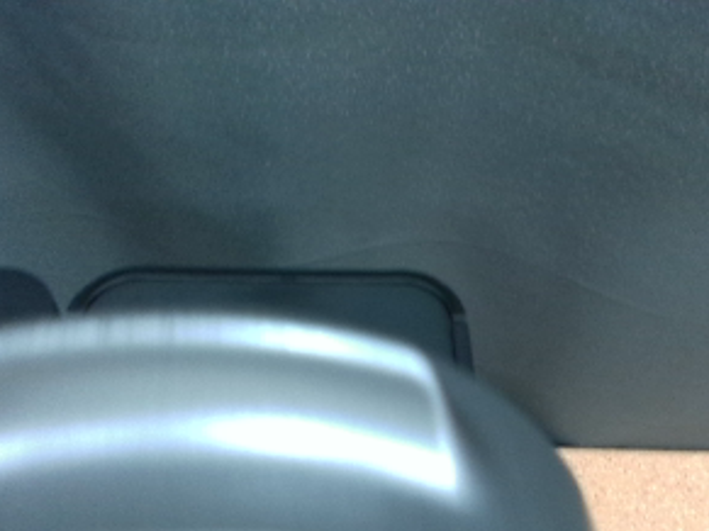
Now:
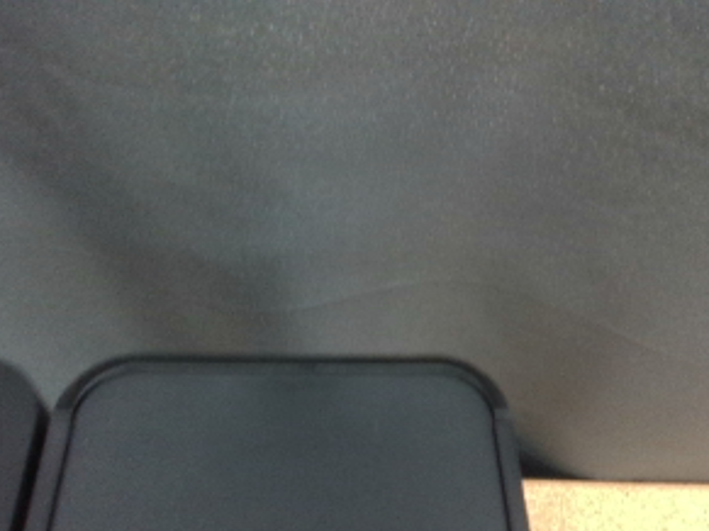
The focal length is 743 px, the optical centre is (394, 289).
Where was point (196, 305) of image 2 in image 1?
[196, 263]
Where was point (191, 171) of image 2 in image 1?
[190, 125]
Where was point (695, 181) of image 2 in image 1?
[644, 128]
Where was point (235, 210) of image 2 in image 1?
[230, 164]
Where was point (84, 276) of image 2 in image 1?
[93, 235]
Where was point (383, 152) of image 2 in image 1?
[363, 106]
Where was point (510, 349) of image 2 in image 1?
[491, 310]
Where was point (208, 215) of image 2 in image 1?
[206, 169]
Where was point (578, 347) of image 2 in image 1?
[553, 304]
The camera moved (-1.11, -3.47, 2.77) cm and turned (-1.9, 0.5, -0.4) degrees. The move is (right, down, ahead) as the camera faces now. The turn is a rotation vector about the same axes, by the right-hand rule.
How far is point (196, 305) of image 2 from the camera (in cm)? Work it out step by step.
In image 1: (196, 263)
Lens distortion: small
Corrected for the turn = (196, 263) rotated by (1.9, -0.5, 0.4) degrees = (189, 237)
Parallax in y = 237 - 305 = -68 px
Pixels from centre = 237 - 289 = -52 px
Depth = (focal length × move down - pixels from centre × move ahead) / parallax = (743 × (-3.47) - (-52) × 2.77) / (-68) = (-2578.21 - (-144.04)) / (-68) = -2434.17 / (-68) = 35.8 cm
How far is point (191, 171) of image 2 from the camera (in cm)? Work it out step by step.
In image 1: (190, 125)
Lens distortion: small
Corrected for the turn = (190, 125) rotated by (1.9, -0.5, 0.4) degrees = (183, 97)
Parallax in y = 97 - 171 = -74 px
Pixels from centre = 97 - 289 = -192 px
Depth = (focal length × move down - pixels from centre × move ahead) / parallax = (743 × (-3.47) - (-192) × 2.77) / (-74) = (-2578.21 - (-531.84)) / (-74) = -2046.37 / (-74) = 27.7 cm
